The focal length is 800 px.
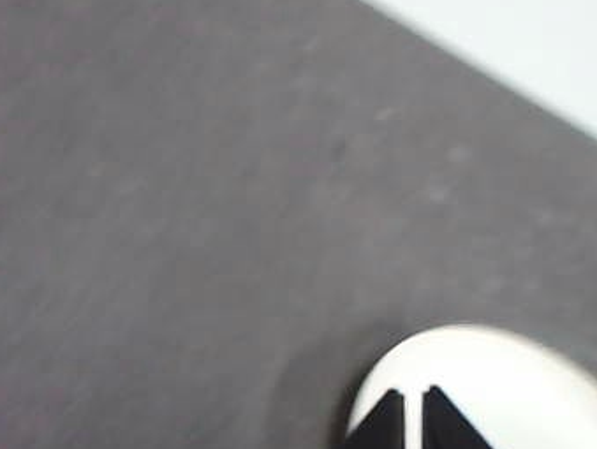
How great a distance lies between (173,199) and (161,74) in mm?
108

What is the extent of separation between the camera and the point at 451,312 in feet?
1.434

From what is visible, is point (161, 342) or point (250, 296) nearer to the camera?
point (161, 342)

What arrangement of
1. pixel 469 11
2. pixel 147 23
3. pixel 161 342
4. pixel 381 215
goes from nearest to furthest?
pixel 161 342 → pixel 381 215 → pixel 147 23 → pixel 469 11

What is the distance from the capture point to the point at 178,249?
1.220 feet

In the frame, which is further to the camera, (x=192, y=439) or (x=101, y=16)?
(x=101, y=16)

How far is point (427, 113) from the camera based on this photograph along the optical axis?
61.3 centimetres

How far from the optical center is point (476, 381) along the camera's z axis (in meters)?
0.387

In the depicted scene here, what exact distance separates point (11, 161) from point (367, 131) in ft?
0.811

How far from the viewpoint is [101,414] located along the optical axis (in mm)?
293

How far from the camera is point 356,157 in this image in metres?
0.510

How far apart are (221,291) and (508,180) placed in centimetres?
30.8

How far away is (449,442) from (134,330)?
0.242 metres

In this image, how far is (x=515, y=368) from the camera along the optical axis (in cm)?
39.8

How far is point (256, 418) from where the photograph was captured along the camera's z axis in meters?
0.321

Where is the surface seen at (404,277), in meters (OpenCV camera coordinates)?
(0.058, 0.029, 0.439)

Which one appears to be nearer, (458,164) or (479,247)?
(479,247)

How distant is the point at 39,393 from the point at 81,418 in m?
0.016

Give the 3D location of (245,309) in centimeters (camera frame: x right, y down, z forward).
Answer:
(-2.3, 3.8, 36.4)

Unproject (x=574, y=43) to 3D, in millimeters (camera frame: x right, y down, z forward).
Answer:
(255, -169, 716)

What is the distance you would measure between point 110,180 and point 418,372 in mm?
167

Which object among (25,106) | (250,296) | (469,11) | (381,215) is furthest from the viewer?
(469,11)

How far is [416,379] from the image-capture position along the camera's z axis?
359 millimetres
